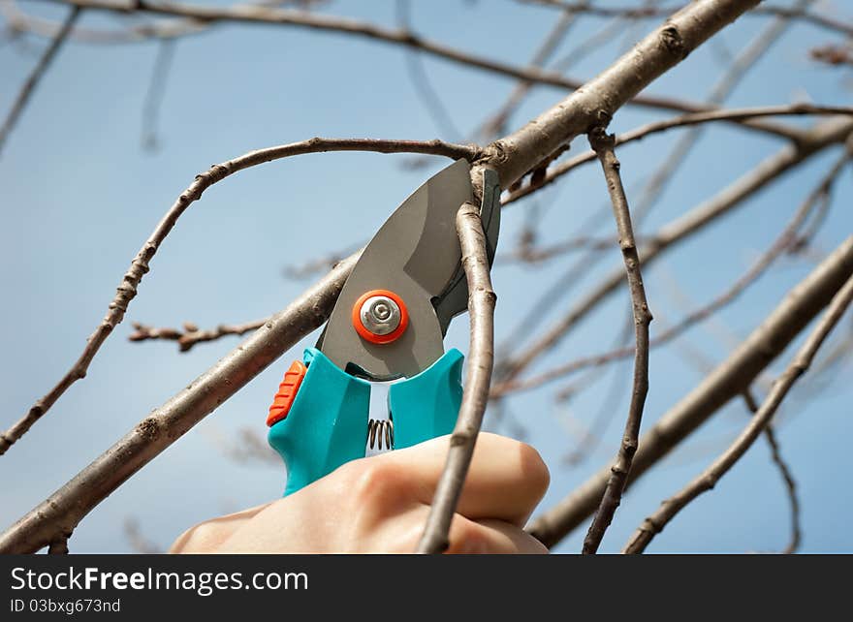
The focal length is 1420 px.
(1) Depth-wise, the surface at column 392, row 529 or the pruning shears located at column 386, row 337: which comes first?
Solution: surface at column 392, row 529
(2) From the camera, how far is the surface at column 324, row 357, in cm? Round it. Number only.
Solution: 41
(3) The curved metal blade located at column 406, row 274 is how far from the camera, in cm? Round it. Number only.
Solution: 42
